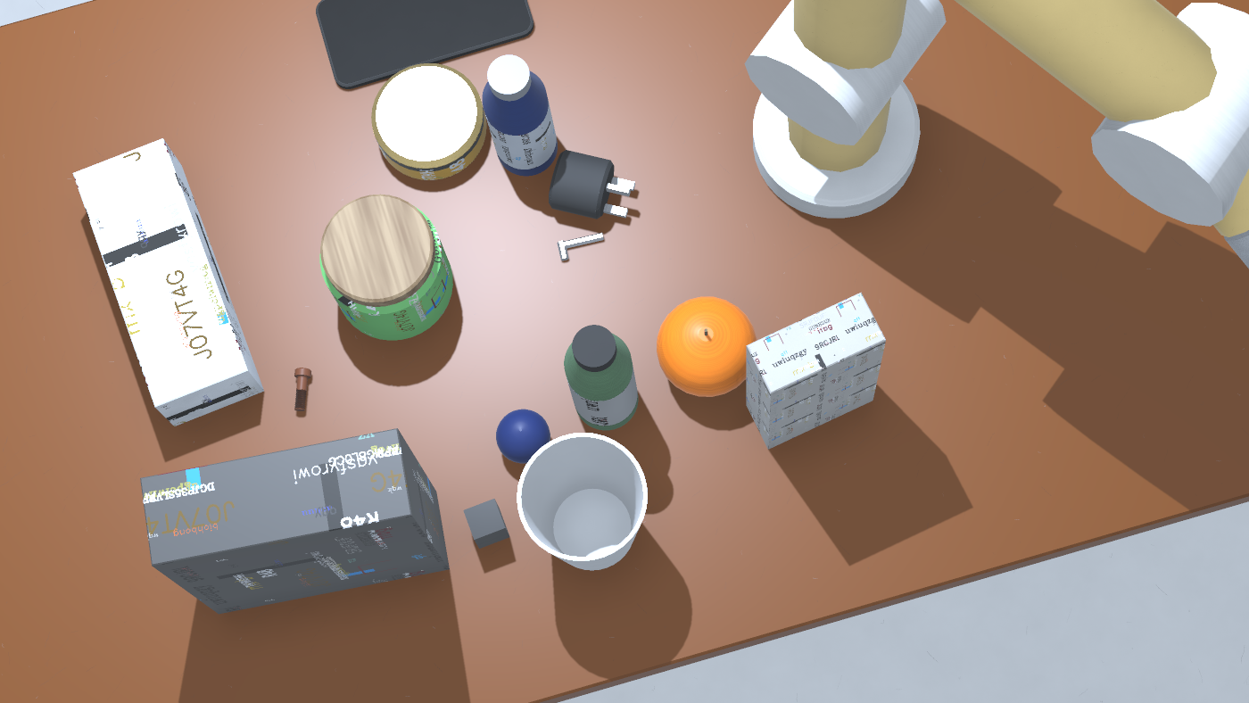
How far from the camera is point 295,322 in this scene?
1.751 metres

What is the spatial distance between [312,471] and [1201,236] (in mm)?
691

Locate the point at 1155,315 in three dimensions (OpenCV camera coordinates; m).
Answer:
(0.394, -0.027, 1.719)

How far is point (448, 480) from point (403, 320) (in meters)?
0.123

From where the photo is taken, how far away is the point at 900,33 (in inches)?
60.64

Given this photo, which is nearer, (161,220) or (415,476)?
(415,476)

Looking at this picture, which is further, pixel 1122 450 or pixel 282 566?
pixel 1122 450

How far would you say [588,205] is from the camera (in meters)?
1.730

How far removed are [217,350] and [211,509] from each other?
8.10 inches

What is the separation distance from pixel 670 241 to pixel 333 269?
0.262 meters

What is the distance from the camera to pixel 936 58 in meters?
1.782

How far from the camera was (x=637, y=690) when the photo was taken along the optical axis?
8.412 feet

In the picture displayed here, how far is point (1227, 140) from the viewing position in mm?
1406

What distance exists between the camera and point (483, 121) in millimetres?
1758

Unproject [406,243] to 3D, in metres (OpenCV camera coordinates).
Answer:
(-0.156, -0.077, 1.663)

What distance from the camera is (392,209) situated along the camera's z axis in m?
1.670

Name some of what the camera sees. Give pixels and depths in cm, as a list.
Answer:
- bottle (519, 117): 166.6 cm
- cup (583, 500): 169.9 cm

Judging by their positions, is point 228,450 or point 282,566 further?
point 228,450
